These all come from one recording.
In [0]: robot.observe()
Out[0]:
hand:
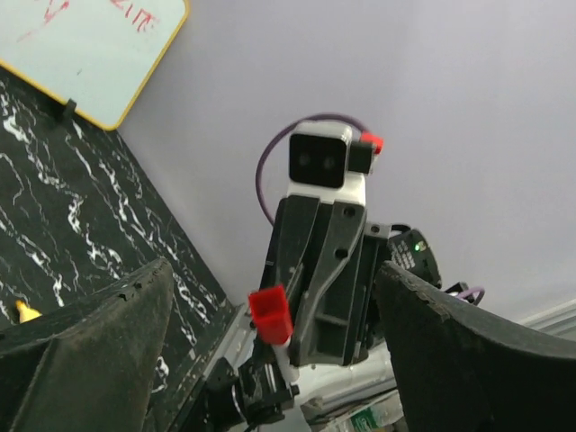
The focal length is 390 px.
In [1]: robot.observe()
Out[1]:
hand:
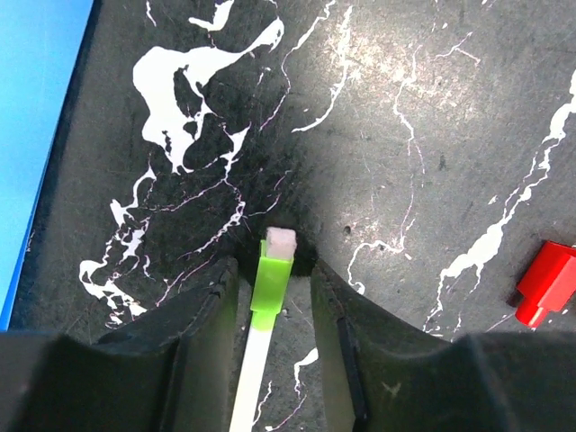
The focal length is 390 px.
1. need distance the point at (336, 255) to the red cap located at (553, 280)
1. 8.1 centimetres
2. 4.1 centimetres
1.
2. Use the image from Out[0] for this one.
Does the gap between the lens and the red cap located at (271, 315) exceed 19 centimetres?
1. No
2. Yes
1.
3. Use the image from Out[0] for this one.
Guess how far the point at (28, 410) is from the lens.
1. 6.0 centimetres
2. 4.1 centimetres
1.
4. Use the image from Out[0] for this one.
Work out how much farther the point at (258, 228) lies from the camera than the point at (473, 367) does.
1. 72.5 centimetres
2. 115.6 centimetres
1.
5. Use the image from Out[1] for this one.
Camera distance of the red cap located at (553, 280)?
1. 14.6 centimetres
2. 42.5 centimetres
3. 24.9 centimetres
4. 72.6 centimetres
1.
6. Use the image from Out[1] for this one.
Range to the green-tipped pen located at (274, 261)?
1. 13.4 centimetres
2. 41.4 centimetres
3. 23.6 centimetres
1.
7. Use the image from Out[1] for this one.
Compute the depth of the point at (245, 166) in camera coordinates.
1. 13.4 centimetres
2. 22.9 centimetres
1.
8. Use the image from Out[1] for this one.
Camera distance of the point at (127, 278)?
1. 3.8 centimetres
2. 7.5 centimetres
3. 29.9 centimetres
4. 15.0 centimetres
4.
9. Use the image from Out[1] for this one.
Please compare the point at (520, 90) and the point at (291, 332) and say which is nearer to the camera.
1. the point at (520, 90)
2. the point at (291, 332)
1.
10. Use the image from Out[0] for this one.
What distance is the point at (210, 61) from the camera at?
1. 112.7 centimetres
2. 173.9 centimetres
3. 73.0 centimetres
3.
